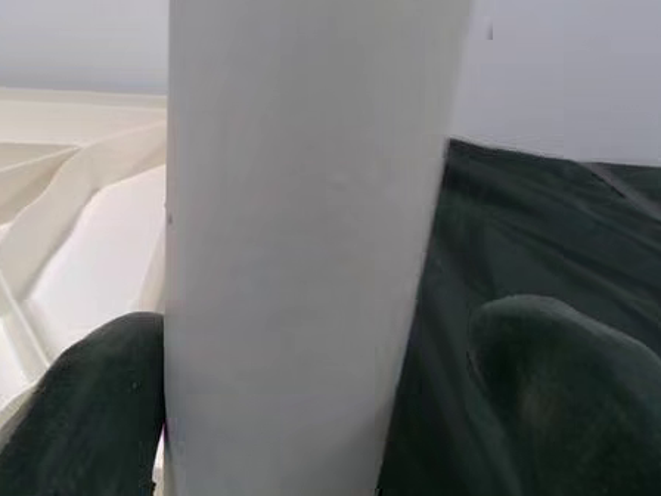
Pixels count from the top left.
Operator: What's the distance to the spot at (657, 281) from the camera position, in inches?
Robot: 15.4in.
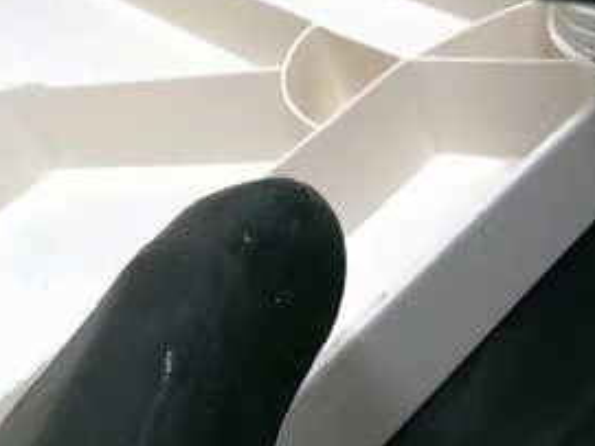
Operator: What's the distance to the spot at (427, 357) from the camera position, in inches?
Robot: 6.9in.
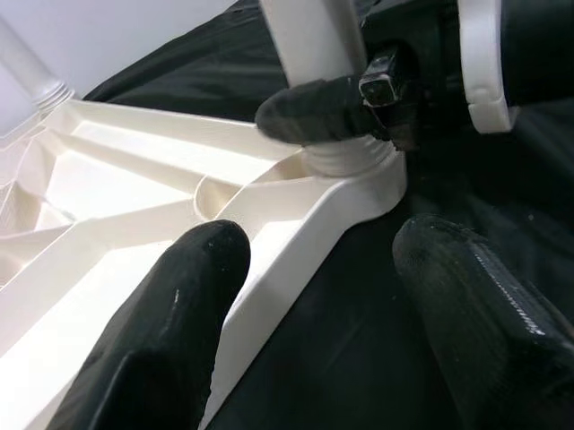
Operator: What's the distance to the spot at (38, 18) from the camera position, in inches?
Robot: 17.2in.
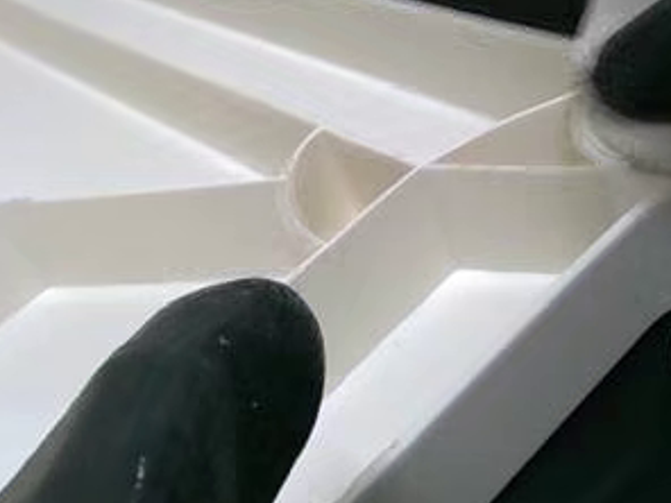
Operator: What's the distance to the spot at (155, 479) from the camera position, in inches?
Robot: 2.6in.
